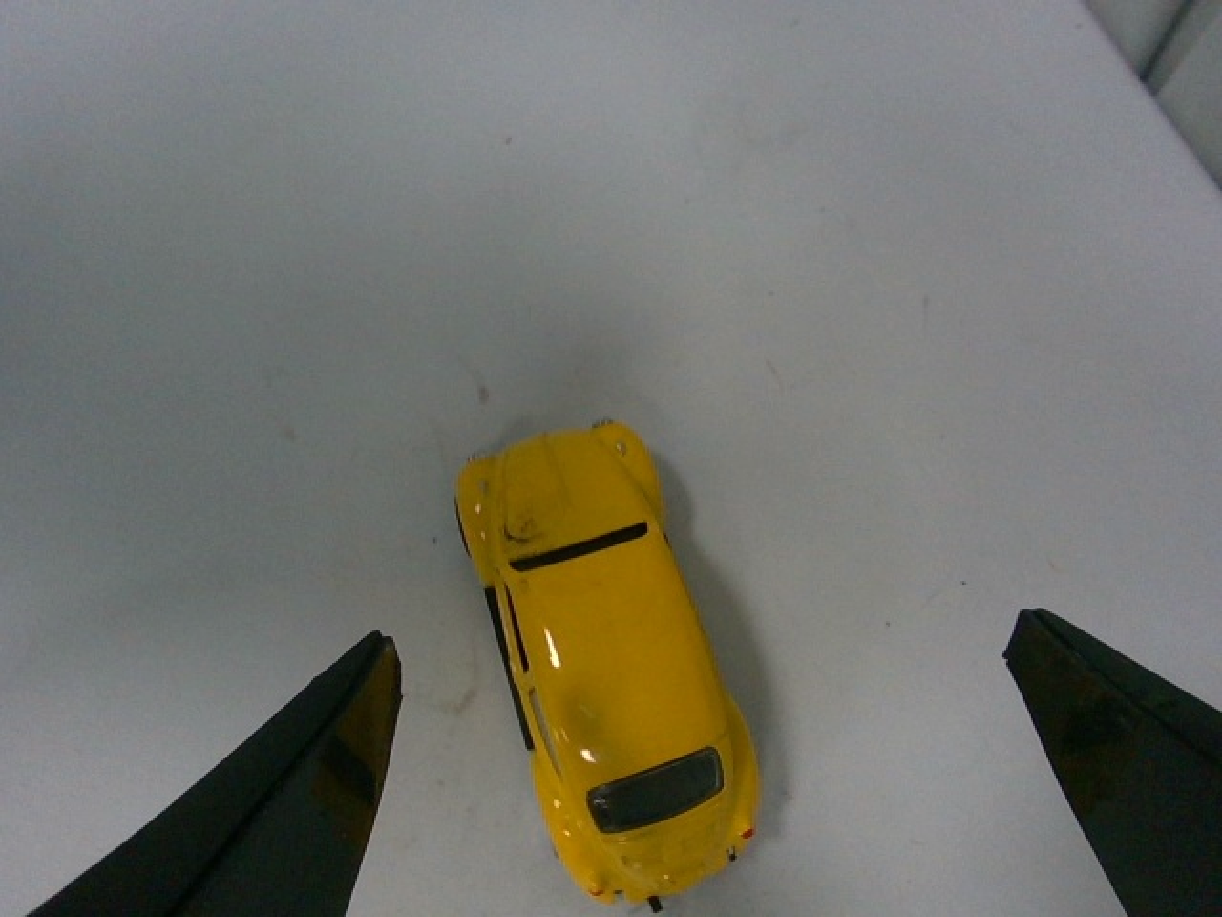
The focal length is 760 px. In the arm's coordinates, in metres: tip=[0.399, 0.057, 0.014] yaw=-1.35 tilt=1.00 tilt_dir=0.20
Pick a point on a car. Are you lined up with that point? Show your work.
Car: at (634, 726)
Going straight down, the gripper lands at: (632, 712)
Offset right in the picture ≈ 0.000 m
Offset up in the picture ≈ -0.003 m
Picture right, in the arm's axes = (cos(yaw), sin(yaw)) = (cos(-1.35), sin(-1.35)) = (0.219, -0.976)
Picture up, in the arm's axes = (-sin(yaw), cos(yaw)) = (0.976, 0.219)
Move = offset right × picture right + offset up × picture up = 0.000 × (0.219, -0.976) + (-0.003) × (0.976, 0.219) = (-0.003, -0.001) m
Goal = tip + move = (0.399, 0.057) + (-0.003, -0.001) = (0.396, 0.056) m
Length of the move = √((-0.003)² + (-0.001)²) = 0.003 m
Lined up (within 0.02 m)? 0.003 < 0.02, so yes
